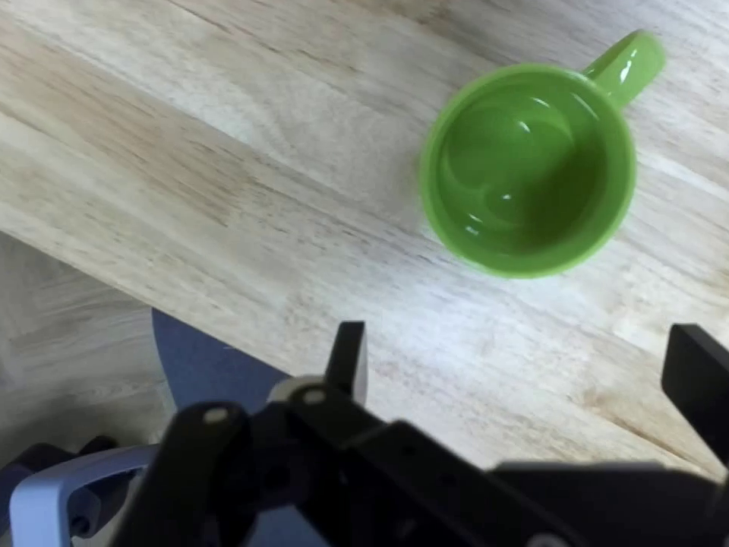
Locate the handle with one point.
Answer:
(628, 70)

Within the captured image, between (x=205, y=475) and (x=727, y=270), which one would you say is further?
(x=727, y=270)

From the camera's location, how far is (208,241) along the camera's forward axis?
352 millimetres

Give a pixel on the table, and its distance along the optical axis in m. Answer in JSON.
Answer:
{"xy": [175, 167], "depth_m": 0.343}

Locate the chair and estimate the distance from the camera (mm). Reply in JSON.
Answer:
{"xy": [203, 357], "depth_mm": 604}

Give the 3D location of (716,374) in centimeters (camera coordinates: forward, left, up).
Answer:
(12.7, -8.4, -2.4)

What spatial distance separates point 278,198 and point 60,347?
1070 mm

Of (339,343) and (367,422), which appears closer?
(367,422)

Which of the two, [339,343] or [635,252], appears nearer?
[339,343]

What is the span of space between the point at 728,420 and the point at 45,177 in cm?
37.7

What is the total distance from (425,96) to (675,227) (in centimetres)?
15.9

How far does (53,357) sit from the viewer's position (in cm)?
122.7

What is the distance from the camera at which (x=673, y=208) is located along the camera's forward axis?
0.299 metres

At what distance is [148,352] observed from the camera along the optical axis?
3.890ft

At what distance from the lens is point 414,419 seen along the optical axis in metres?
0.362

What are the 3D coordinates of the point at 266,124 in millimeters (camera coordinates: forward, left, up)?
(327, 56, 85)

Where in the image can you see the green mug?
(526, 171)

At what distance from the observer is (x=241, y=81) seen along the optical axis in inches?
12.71

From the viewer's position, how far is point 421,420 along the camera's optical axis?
36.1cm

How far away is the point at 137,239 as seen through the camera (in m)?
0.361

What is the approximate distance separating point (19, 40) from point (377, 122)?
0.690ft
